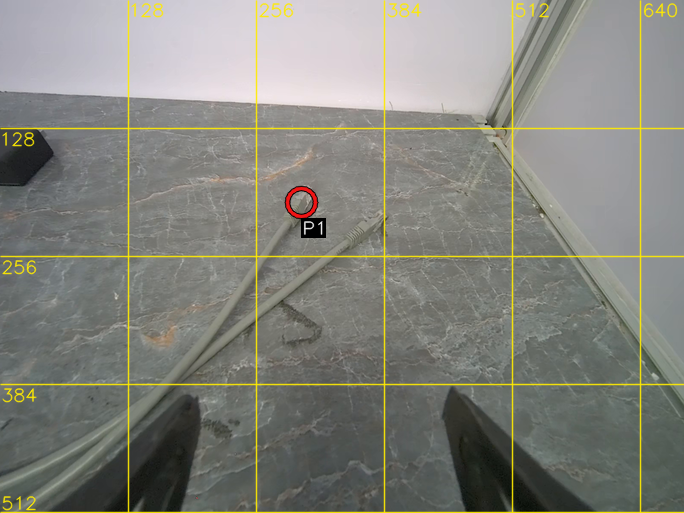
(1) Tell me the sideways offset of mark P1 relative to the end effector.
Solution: left by 0.6in
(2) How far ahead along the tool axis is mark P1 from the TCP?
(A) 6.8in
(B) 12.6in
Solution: A
